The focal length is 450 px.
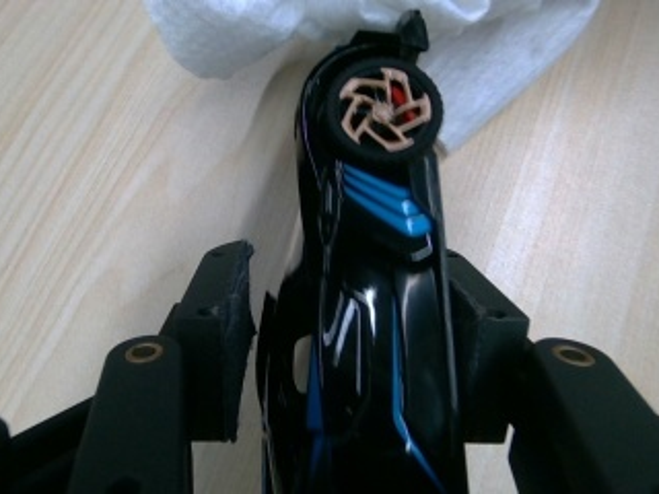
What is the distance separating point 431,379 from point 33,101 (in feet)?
0.557

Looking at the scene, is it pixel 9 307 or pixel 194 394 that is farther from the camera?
pixel 9 307

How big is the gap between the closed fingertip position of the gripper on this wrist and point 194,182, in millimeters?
64

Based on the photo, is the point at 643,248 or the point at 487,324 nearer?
the point at 487,324

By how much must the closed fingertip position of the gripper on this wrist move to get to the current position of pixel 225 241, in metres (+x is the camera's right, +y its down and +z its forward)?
(-0.033, -0.009, 0.029)

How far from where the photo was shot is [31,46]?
0.163m

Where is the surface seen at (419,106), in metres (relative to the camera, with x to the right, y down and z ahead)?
(0.014, -0.023, 0.074)

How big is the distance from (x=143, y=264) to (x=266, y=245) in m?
0.041

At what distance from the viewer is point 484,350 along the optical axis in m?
0.074

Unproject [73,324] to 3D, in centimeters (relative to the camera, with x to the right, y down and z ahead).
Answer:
(-8.2, 2.5, 13.6)

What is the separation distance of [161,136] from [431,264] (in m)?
0.115

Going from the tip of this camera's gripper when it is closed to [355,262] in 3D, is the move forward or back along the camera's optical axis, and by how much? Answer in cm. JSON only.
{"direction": "back", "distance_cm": 3.5}

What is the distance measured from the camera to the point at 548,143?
15.3 cm

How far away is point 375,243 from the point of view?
0.258ft

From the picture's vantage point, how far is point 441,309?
7.6 centimetres

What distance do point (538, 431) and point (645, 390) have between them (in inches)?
3.57

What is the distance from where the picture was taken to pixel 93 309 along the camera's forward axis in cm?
13.7

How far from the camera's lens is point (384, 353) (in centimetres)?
7.3

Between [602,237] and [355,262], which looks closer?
[355,262]

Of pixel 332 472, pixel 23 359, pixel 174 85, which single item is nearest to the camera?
pixel 332 472

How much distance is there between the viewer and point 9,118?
0.155 m

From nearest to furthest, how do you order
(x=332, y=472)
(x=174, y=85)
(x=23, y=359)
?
(x=332, y=472) → (x=23, y=359) → (x=174, y=85)

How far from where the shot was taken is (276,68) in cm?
16.0

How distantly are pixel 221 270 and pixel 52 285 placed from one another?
0.087 meters

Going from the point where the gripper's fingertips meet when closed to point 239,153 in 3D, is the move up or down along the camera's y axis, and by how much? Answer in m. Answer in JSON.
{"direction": "up", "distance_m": 0.040}

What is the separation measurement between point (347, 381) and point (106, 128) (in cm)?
13.3

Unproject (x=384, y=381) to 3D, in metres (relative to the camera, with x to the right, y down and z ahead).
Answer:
(0.008, 0.021, 0.071)
